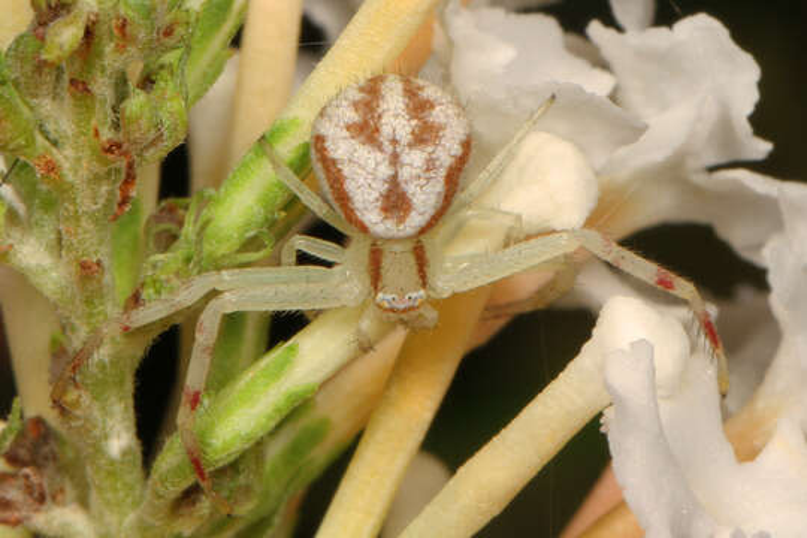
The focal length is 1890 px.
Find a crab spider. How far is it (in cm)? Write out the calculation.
Position in the image: (386, 227)
Opposite edges: (126, 317), (597, 232)
Apparent size = sqrt((597 - 126)**2 + (317 - 232)**2) = 479 px
Actual size ~ 1.1 cm
Distance = focal length * actual size / apparent size = 1890 * 1.1 / 479 = 4.3 cm
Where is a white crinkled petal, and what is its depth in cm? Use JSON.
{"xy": [689, 82], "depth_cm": 4.3}
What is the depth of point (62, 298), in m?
0.04
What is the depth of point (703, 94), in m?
0.04
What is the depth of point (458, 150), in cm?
4.3
